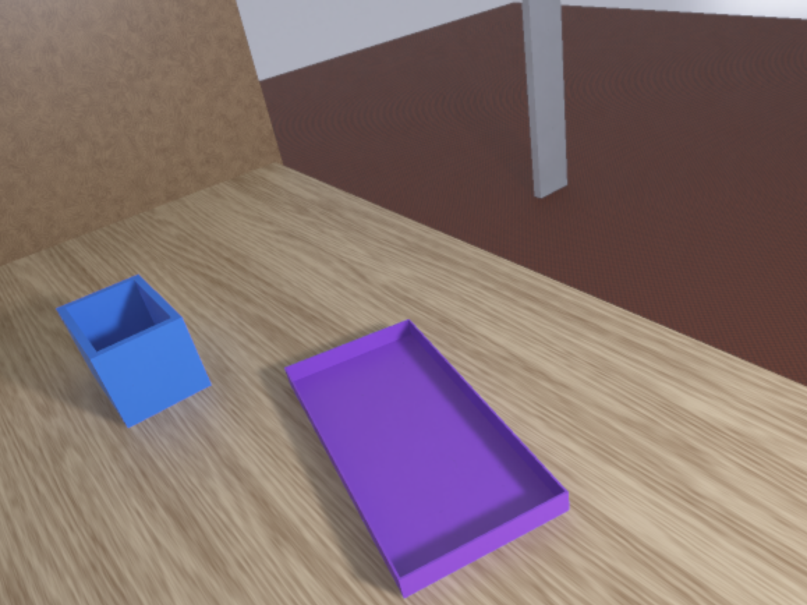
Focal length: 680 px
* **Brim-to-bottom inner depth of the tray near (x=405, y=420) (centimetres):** 1.7 centimeters
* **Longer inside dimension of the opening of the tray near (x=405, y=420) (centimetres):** 25.4 centimeters
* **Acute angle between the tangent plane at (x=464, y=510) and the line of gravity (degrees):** 90 degrees
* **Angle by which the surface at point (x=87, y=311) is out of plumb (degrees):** 0 degrees
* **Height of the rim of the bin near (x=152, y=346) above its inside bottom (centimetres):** 6.9 centimeters
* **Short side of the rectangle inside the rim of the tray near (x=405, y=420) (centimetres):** 12.1 centimeters
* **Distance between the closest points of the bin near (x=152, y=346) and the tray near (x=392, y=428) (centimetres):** 7.7 centimeters
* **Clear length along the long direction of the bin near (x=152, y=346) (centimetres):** 10.4 centimeters
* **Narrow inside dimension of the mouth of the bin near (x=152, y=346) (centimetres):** 6.4 centimeters
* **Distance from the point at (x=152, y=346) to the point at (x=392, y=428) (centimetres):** 22.0 centimeters
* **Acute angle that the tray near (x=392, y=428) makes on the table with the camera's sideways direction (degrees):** 66 degrees
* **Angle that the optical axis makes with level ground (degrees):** 31 degrees
